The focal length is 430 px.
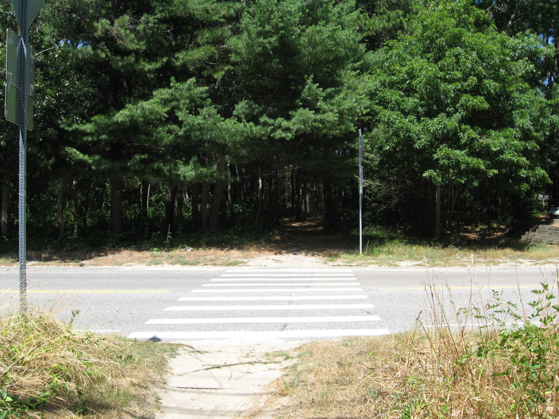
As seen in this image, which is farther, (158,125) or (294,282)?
(158,125)

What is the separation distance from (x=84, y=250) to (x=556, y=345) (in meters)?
16.9

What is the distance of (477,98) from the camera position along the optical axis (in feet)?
47.2

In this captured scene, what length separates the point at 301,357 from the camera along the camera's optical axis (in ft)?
18.0

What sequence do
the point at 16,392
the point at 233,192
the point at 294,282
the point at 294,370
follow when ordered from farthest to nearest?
the point at 233,192 → the point at 294,282 → the point at 294,370 → the point at 16,392

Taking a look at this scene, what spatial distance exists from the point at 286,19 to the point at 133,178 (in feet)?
54.5

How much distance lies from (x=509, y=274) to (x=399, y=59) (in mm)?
9836

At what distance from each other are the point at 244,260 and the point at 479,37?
11767 mm

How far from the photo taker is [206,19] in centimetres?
1689

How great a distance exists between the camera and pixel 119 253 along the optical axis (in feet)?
54.1

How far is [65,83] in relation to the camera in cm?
1617

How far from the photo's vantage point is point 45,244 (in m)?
17.9

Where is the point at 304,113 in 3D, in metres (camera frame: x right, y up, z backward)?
(0.87, 3.39, -15.07)

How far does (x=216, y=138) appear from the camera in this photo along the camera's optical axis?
1556cm

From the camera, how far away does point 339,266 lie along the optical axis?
14.2 metres

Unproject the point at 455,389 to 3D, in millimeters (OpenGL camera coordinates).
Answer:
(1426, -1454, -3455)

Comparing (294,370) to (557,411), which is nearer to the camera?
(557,411)

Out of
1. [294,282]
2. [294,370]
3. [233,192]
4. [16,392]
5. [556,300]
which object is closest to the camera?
[16,392]

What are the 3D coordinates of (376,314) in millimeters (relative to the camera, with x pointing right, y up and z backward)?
(1723, -1877, -7633)

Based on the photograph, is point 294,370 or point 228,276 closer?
point 294,370

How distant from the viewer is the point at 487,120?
55.0 ft

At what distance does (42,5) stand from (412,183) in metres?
19.1

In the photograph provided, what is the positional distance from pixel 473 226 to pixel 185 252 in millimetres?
16786
